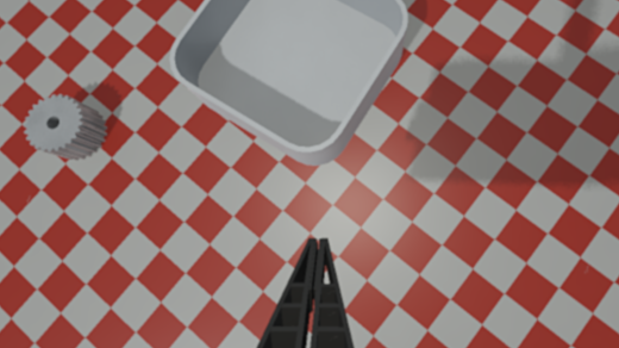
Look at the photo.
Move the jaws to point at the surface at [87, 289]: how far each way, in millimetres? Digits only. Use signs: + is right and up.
-152, -82
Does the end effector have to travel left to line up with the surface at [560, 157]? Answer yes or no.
no
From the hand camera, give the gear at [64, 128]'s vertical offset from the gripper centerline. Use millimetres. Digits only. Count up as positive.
+9
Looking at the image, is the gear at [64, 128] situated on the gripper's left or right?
left
